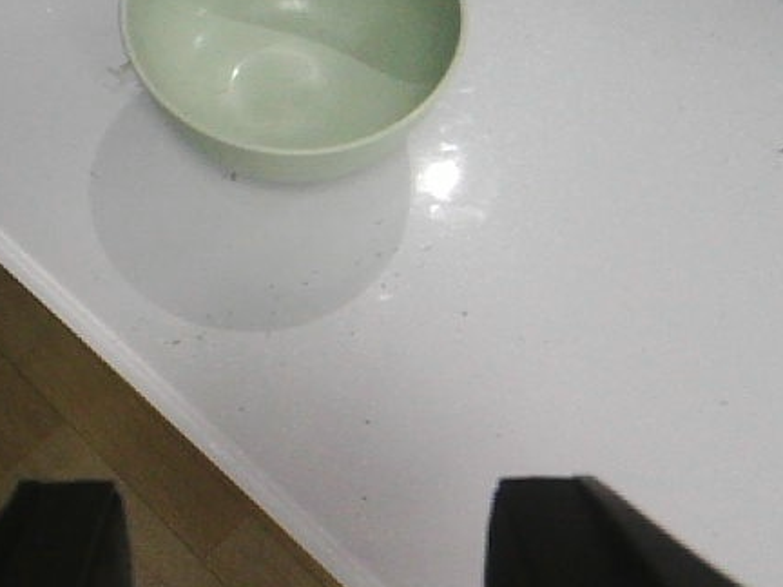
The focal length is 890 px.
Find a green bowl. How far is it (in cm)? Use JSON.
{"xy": [290, 19], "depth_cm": 41.0}
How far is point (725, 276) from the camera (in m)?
0.37
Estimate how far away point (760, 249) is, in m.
0.38
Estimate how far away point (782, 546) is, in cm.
32.7
